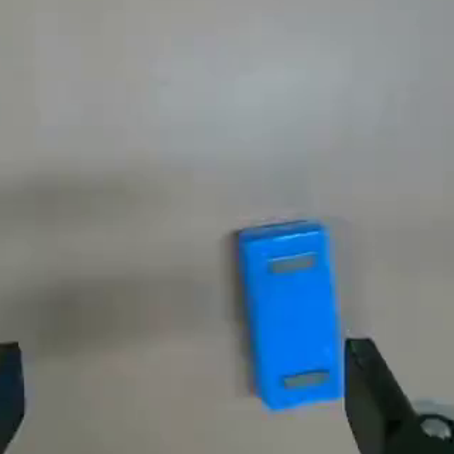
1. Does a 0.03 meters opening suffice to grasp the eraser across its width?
no
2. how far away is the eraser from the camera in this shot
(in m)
0.339 meters
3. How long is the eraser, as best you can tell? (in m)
0.113 meters
